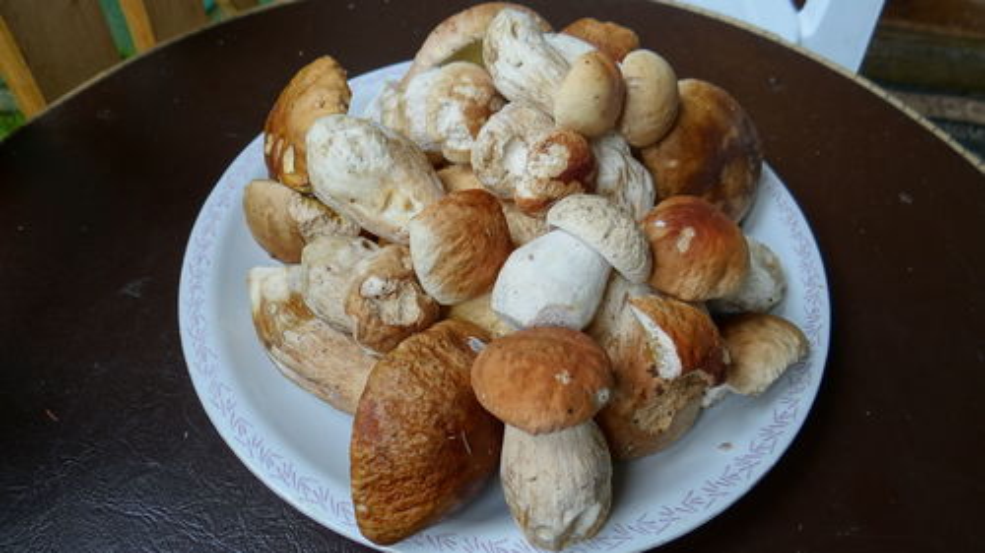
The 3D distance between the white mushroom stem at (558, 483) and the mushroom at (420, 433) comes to 2.3 in.
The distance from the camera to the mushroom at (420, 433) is 17.5 in.
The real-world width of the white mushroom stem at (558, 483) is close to 1.7 in.
